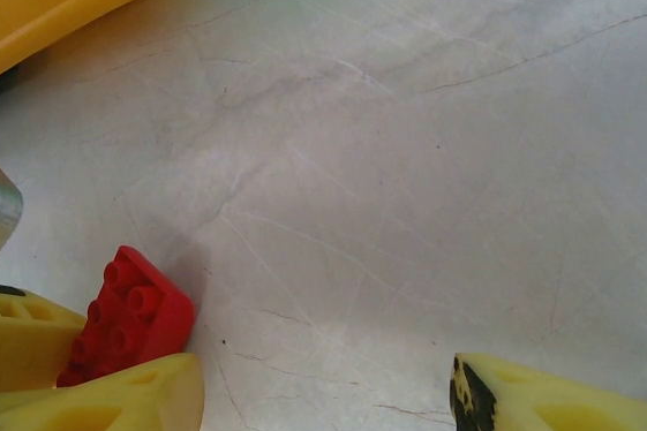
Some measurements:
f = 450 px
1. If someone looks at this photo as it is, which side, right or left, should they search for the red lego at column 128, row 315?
left
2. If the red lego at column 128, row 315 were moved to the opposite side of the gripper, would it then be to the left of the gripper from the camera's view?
no
